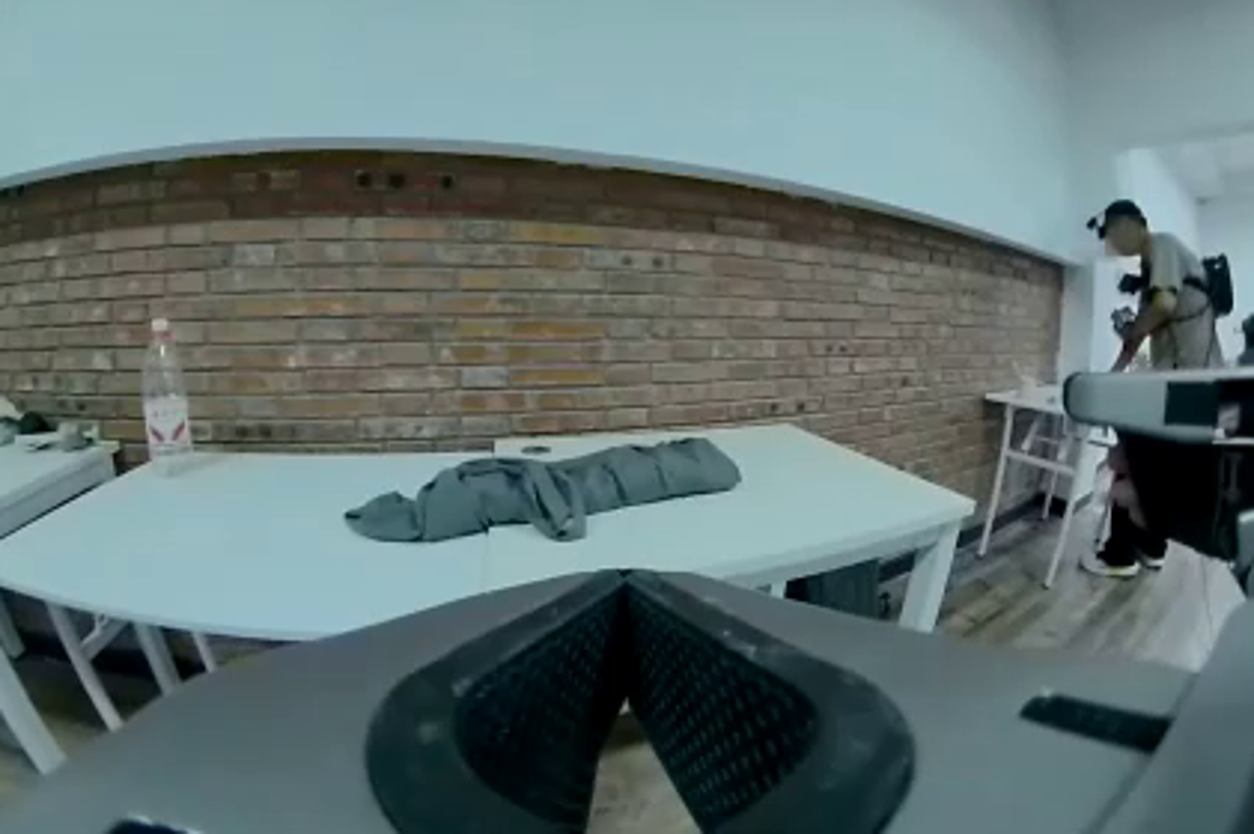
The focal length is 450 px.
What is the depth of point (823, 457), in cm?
92.8
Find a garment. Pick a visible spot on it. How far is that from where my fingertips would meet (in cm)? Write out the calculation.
Where the fingertips would meet: pixel (646, 563), depth ≈ 11.0 cm
Garment: pixel (481, 492), depth ≈ 59.8 cm
Ahead = object depth - fingertip depth = 59.8 - 11.0 = 48.8 cm
Right of the fingertips ≈ -19.6 cm
Down from the fingertips ≈ 13.7 cm
Total distance = sqrt(ahead^2 + right^2 + down^2) = sqrt(48.8^2 + (-19.6)^2 + 13.7^2) = 54.3 cm
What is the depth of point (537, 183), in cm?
104.9
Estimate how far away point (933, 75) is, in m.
1.25
